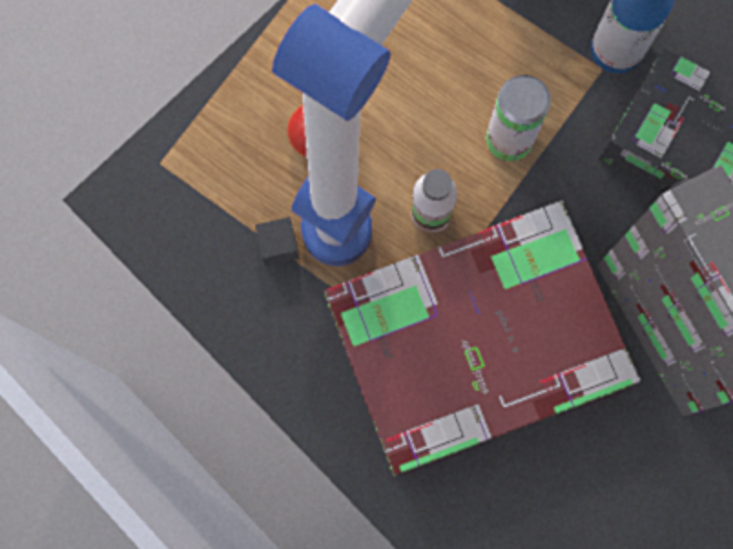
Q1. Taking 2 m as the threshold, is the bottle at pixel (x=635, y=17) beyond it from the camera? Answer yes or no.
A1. no

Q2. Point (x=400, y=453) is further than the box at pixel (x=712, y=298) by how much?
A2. 0.18 m

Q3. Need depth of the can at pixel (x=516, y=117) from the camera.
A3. 1.16 m

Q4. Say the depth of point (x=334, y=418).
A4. 1.23 m

